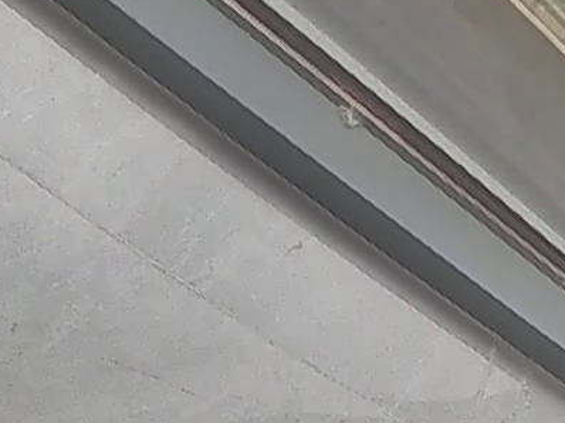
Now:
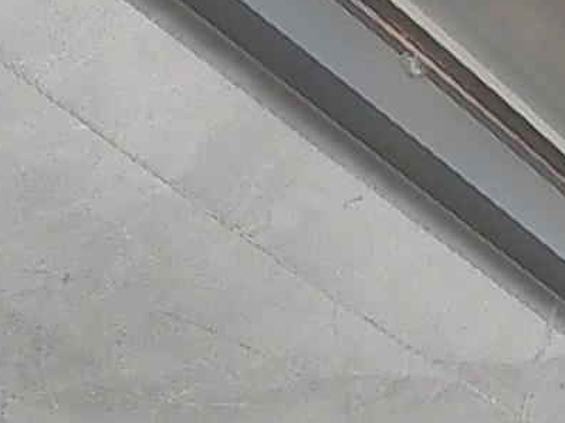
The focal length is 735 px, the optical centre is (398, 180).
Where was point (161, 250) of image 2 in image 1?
[105, 300]
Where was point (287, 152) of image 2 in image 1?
[228, 203]
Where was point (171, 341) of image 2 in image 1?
[116, 388]
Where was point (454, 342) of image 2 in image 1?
[395, 384]
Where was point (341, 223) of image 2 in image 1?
[282, 271]
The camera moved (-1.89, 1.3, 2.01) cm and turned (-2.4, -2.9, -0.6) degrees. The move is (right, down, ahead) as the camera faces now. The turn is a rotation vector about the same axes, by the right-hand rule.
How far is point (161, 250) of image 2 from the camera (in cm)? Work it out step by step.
Same point in image 1: (105, 300)
Lens distortion: too large to triangulate
Depth by eye ≈ 46.4 cm
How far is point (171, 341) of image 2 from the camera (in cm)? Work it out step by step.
Same point in image 1: (116, 388)
Lens distortion: too large to triangulate
Depth by eye ≈ 45.2 cm
